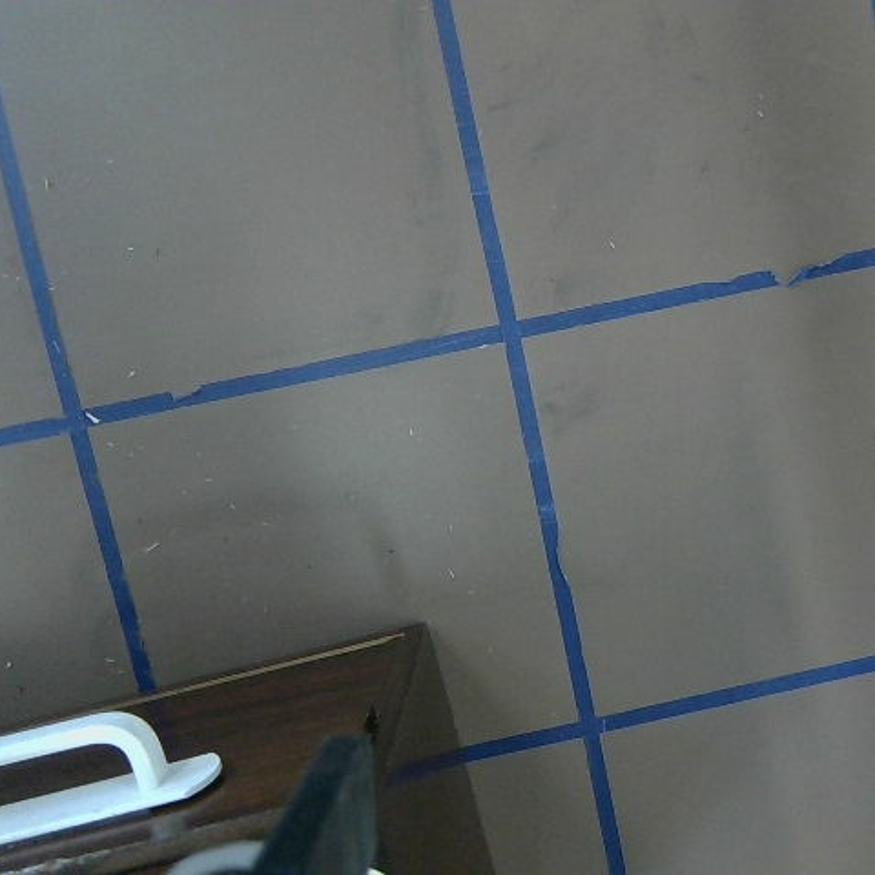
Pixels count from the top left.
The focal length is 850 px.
Query: Sideways distance, fingertips to the handle at 157,782? Answer in m. A rough figure will do.
Result: left: 0.18 m
Query: What's the camera depth reading for the handle at 157,782? Answer in m. A rough figure will do.
Result: 0.35 m
